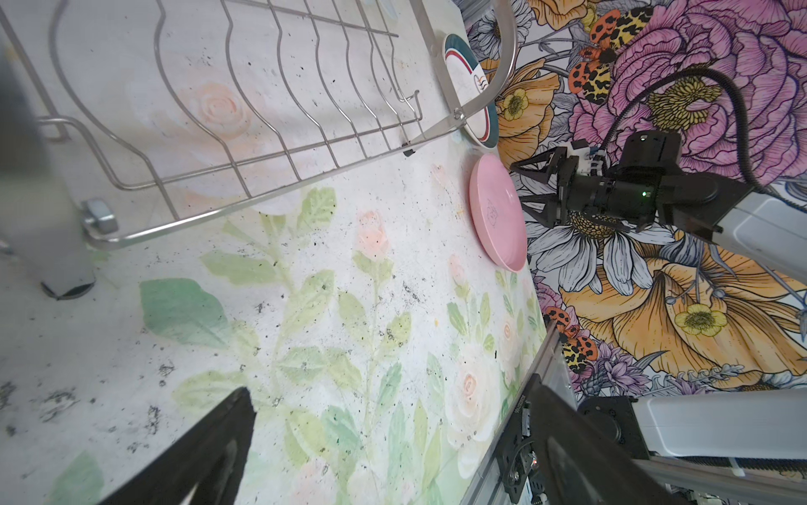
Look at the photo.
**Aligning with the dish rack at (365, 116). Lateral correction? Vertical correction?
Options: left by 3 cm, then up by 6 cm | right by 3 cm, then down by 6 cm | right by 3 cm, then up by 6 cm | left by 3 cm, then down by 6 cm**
left by 3 cm, then up by 6 cm

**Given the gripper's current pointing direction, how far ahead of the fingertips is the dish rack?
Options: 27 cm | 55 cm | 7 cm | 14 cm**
27 cm

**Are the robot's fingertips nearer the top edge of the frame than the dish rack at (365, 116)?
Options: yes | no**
no

